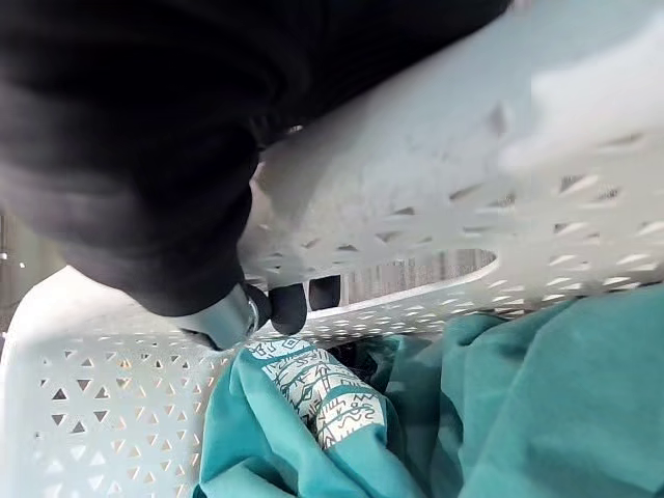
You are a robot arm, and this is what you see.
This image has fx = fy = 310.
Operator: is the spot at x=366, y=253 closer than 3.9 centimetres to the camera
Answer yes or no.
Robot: No
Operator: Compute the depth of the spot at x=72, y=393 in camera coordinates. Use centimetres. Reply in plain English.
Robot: The photo places the spot at x=72, y=393 at a depth of 15.7 centimetres.
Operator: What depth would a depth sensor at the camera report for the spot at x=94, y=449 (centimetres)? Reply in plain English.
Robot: The distance between the camera and the spot at x=94, y=449 comes out to 16.1 centimetres.
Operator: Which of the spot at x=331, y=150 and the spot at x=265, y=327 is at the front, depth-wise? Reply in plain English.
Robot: Of the spot at x=331, y=150 and the spot at x=265, y=327, the lower depth value goes to the spot at x=331, y=150.
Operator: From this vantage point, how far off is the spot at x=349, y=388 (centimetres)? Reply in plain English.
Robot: The spot at x=349, y=388 appears at a camera distance of 15.4 centimetres.
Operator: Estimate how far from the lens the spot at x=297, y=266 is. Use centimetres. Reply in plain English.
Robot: The spot at x=297, y=266 lies at roughly 9.4 centimetres from the camera.
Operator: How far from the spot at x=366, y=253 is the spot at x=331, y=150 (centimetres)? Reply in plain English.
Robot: Taking depth into account, the spot at x=331, y=150 and the spot at x=366, y=253 are 3.2 centimetres apart.
